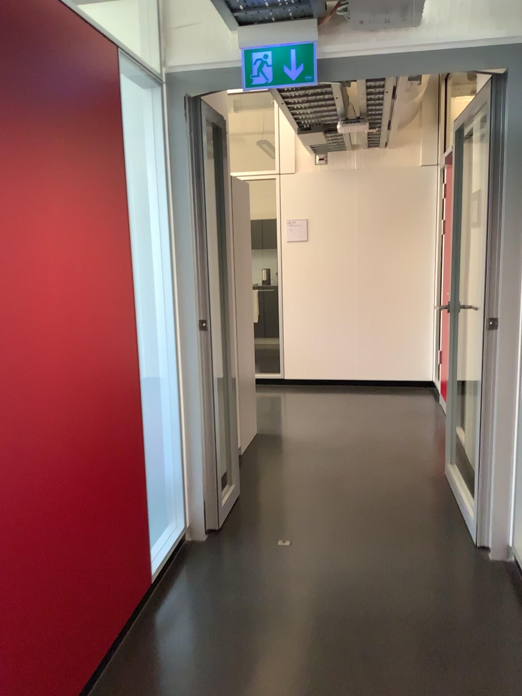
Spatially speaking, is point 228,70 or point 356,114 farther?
point 356,114

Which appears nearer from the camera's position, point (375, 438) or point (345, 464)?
point (345, 464)

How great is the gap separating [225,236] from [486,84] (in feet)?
4.92

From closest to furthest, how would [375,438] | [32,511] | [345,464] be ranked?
[32,511] → [345,464] → [375,438]

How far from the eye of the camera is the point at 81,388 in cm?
182

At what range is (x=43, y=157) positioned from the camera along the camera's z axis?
1599mm

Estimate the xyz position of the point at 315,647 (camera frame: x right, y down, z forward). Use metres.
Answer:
(0.19, 1.08, 2.07)

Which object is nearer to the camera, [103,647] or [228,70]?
[103,647]

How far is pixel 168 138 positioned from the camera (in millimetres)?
2602

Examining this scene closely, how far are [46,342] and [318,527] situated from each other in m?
1.86

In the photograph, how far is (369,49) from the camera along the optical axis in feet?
7.69

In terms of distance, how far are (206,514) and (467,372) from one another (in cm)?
145

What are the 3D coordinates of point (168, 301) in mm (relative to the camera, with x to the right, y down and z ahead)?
(-432, -204, 2674)

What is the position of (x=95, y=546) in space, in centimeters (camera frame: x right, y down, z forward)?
(-55, 66, 191)

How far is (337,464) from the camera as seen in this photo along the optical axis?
380 cm

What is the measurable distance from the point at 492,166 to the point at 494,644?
73.2 inches

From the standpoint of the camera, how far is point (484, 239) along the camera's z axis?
8.16 feet

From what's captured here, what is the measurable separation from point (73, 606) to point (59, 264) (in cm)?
104

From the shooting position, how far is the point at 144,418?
7.82ft

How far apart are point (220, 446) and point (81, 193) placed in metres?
1.72

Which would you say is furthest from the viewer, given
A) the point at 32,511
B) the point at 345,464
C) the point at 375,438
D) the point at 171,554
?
the point at 375,438

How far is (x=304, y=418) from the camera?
4.86m

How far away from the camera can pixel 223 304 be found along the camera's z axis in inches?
124
